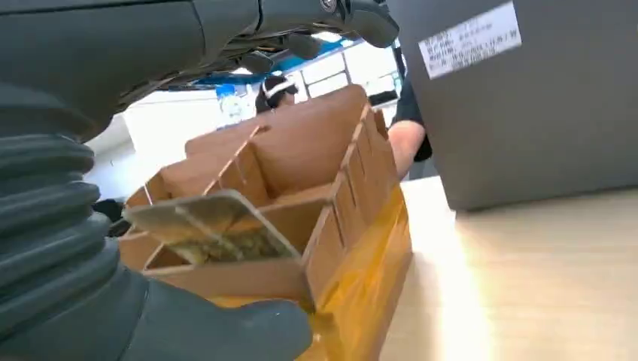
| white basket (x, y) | Not in view |
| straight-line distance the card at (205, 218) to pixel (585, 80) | 25.8 cm |
